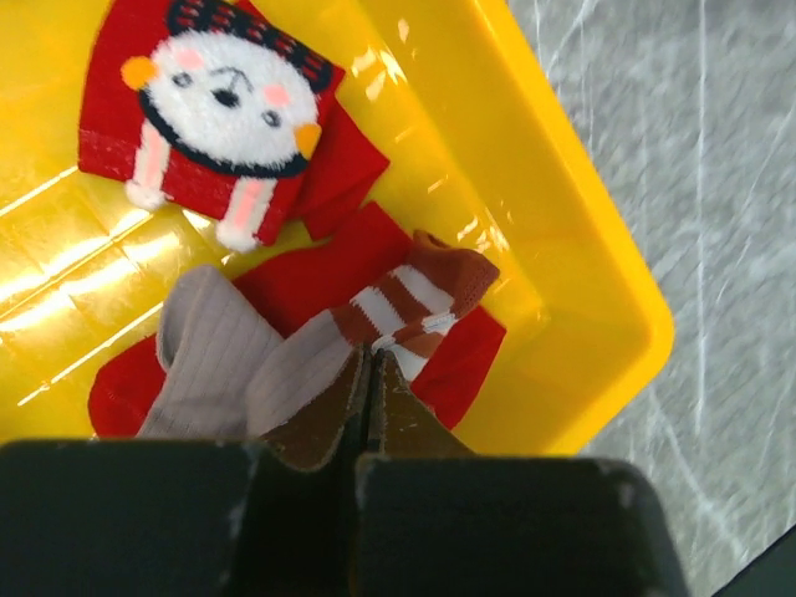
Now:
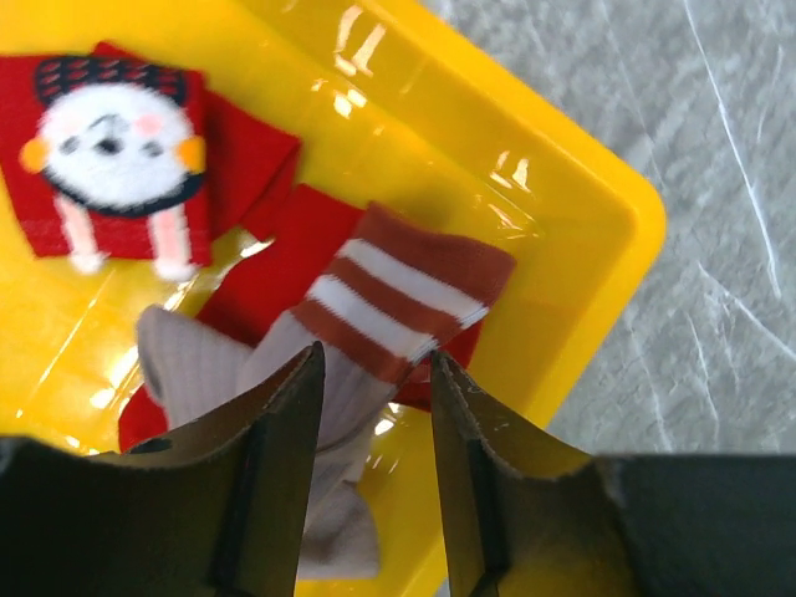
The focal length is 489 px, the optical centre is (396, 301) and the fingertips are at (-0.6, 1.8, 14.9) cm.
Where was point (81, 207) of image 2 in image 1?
[166, 141]
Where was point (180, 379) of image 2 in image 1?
[202, 348]
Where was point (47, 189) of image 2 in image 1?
[139, 110]
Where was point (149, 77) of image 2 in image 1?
[293, 54]
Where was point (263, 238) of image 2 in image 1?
[317, 236]
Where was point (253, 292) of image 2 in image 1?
[294, 284]
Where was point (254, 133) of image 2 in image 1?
[355, 143]
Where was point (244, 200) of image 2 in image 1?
[321, 198]
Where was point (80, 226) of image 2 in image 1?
[156, 160]
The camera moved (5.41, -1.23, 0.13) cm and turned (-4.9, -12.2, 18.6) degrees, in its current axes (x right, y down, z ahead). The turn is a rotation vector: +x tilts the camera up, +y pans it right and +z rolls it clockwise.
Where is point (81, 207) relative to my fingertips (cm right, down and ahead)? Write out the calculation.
In image 1: (166, 141)
Lens distortion: small
With the camera's turn undone = (166, 141) rotated by (4.9, 12.2, -18.6) degrees = (236, 171)
Disparity in x = 236 − 81 = 155 px
Pixels from centre = 236 − 396 = -160 px
Depth = (focal length × move right − pixels from centre × move ahead) ÷ disparity = (489 × 5.41 − (-160) × 0.13) ÷ 155 = (2645.49 − (-20.8)) ÷ 155 = 2666.29 ÷ 155 = 17.2 cm
Right of the camera ≈ -11.2 cm
Down from the camera ≈ -3.4 cm
From the fingertips = (right, down, depth) − fingertips = (-11.2, -3.4, 17.2) − (-0.6, 1.8, 14.9) = (-10.6, -5.2, 2.3) cm
Between the fingers? no
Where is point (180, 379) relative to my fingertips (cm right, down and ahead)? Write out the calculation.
In image 1: (202, 348)
Lens distortion: small
With the camera's turn undone = (202, 348) rotated by (4.9, 12.2, -18.6) degrees = (331, 345)
Disparity in x = 331 − 180 = 151 px
Pixels from centre = 331 − 396 = -65 px
Depth = (focal length × move right − pixels from centre × move ahead) ÷ disparity = (489 × 5.41 − (-65) × 0.13) ÷ 151 = (2645.49 − (-8.45)) ÷ 151 = 2653.94 ÷ 151 = 17.6 cm
Right of the camera = (x − centre x) × depth ÷ focal length = (180 − 396) × 17.6 ÷ 489 = -7.8 cm
Down from the camera = (y − centre y) × depth ÷ focal length = (379 − 301) × 17.6 ÷ 489 = 2.8 cm
From the fingertips = (right, down, depth) − fingertips = (-7.8, 2.8, 17.6) − (-0.6, 1.8, 14.9) = (-7.2, 1.0, 2.7) cm
Between the fingers? no
